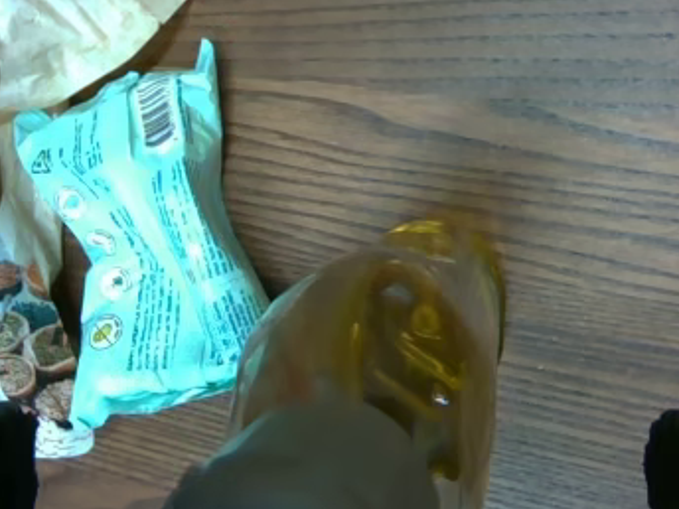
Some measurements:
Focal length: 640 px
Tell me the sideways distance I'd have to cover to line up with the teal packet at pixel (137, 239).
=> Left: 7.8 centimetres.
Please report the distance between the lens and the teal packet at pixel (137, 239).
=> 22.5 centimetres.
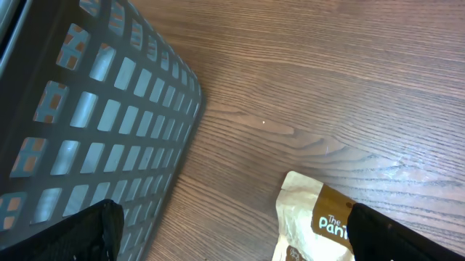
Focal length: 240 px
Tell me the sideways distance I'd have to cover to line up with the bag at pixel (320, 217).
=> Right: 9.4 centimetres.
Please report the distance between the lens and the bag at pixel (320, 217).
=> 25.4 centimetres.
